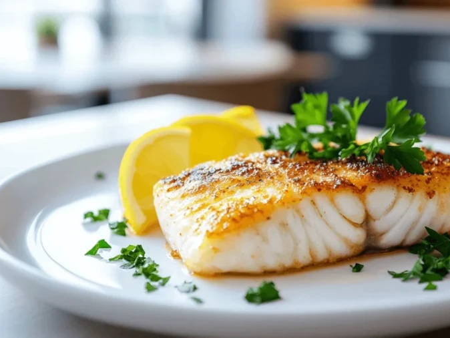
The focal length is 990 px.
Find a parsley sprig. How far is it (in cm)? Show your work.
Location: (346, 133)
Endpoints: (260, 137), (420, 139)
Apparent span = √((420 - 260)² + (139 - 137)²) = 160 px
True span ≈ 7.0 cm
Distance from the camera = focal length × true span / apparent span = 990 × 7.0 / 160 = 43.3 cm
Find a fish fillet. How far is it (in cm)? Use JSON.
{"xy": [316, 208], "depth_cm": 37.9}
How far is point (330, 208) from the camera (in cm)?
38.0
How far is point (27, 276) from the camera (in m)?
0.326
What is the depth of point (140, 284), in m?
0.348
